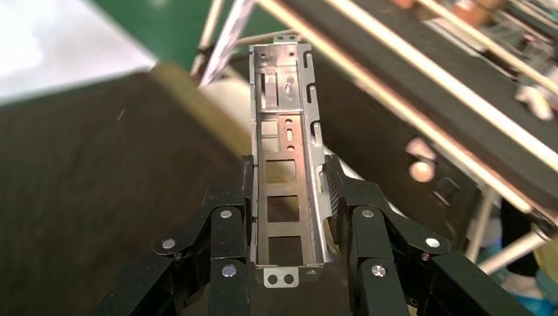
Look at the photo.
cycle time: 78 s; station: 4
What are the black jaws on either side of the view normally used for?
They are normally used for gripping and holding objects.
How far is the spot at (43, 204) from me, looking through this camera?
The spot at (43, 204) sits about 29.0 cm away.
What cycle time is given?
The cycle time given is 78 seconds.
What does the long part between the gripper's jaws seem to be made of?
It seems to be made of thin, shiny sheet metal.
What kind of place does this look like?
A workshop or factory area
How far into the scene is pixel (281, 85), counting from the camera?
Close to 20.1 cm.
